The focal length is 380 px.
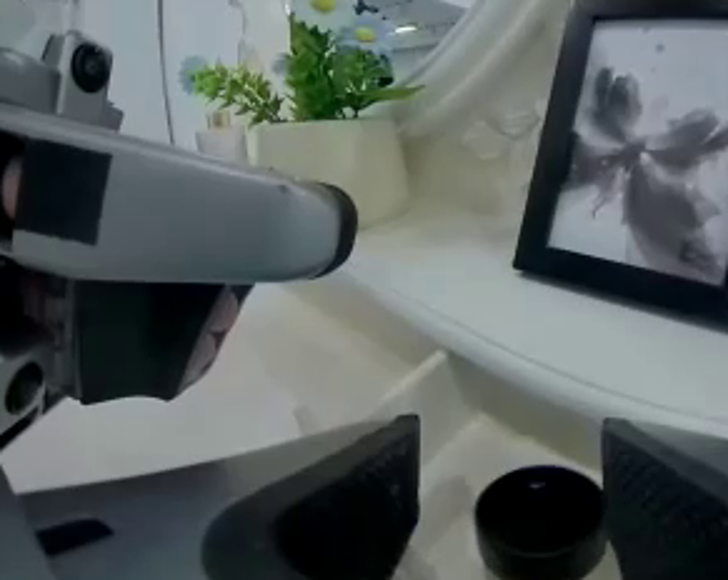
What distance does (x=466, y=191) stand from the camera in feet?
0.943

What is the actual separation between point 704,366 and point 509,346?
7.7 centimetres

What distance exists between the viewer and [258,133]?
0.288 m

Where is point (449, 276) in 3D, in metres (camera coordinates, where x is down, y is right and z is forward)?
(-0.007, 0.044, 0.200)

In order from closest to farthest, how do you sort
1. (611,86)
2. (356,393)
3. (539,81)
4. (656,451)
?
1. (656,451)
2. (611,86)
3. (539,81)
4. (356,393)

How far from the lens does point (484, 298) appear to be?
0.570 ft

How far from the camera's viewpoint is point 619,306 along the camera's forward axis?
5.58 inches

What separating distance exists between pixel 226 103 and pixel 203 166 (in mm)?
261

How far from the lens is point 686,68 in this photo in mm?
106

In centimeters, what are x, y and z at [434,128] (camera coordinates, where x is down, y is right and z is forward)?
(-12.6, 4.9, 27.9)

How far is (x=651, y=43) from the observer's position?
0.117m

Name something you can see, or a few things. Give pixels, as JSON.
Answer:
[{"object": "small round black jar", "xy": [539, 518]}]

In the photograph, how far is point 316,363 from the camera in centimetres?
30.5

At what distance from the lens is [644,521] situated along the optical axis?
0.063m

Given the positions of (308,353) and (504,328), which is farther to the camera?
(308,353)

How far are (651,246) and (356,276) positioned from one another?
0.156 metres

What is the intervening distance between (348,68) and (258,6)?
1.127ft

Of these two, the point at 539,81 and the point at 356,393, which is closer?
the point at 539,81
